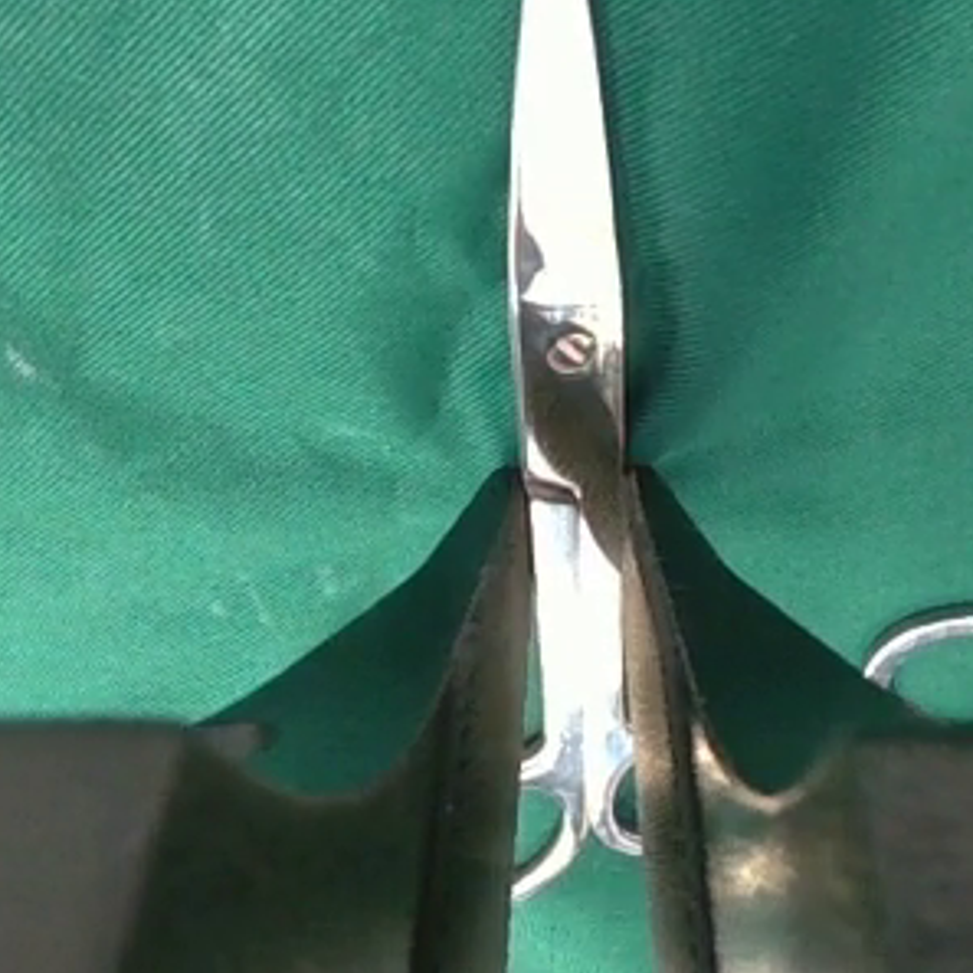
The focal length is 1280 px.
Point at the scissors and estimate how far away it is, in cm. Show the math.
Pixel: (568, 267)
Edges: (516, 378), (621, 377)
Size in the image = √((621 − 516)² + (378 − 377)²) = 105 px
Real size ≈ 1.1 cm
Distance = focal length × real size / size in the image = 1280 × 1.1 / 105 = 13.4 cm
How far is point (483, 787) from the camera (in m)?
0.09
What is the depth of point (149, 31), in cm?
11.5
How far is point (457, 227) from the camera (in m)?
0.13
